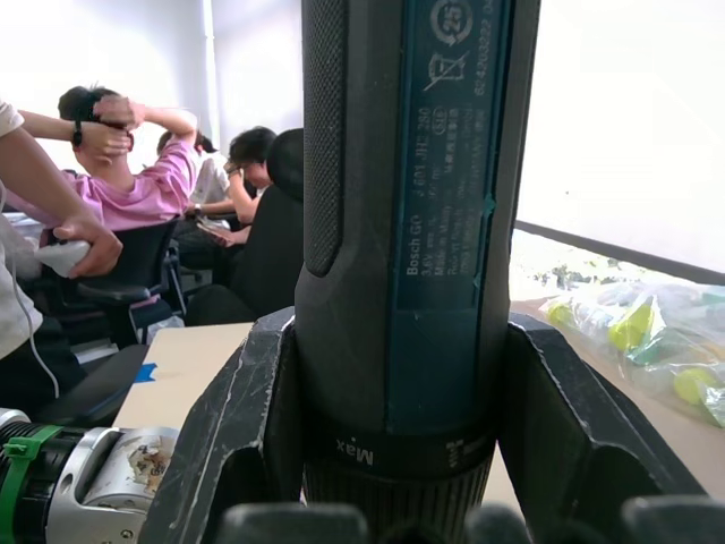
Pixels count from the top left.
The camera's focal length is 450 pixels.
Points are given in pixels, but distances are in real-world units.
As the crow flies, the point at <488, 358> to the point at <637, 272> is 98.2 centimetres.
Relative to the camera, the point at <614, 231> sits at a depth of 91.9 centimetres.
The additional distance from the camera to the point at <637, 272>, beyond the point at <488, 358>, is 82.4 centimetres.
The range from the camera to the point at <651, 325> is 48.1 centimetres.
